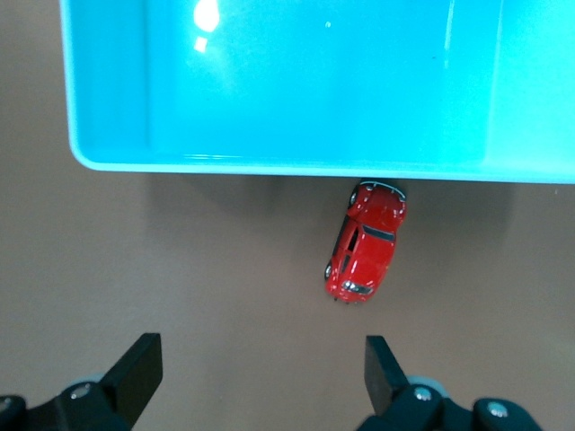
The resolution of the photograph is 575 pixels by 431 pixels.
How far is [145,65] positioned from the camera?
249mm

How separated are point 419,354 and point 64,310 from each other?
29.5 centimetres

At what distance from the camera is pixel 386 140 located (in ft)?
0.898

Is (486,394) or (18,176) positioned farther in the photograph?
(486,394)

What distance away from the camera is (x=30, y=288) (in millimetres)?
264

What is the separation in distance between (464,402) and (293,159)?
265 mm

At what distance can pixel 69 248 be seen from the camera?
0.263m

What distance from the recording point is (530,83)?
9.93 inches

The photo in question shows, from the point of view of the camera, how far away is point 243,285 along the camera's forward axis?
279 mm

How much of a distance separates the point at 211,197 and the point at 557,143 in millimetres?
250

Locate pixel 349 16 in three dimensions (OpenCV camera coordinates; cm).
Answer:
(4.4, -15.0, 25.9)

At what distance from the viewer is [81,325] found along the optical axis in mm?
272

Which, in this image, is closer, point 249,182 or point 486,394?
point 249,182

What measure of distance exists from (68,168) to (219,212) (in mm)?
115

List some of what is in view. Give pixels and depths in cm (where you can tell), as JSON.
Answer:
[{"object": "red beetle toy", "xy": [365, 240]}, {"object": "blue box", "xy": [296, 80], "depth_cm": 26.2}]

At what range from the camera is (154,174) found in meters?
0.261

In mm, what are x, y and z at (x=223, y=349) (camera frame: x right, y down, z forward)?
(-55, 110, 286)
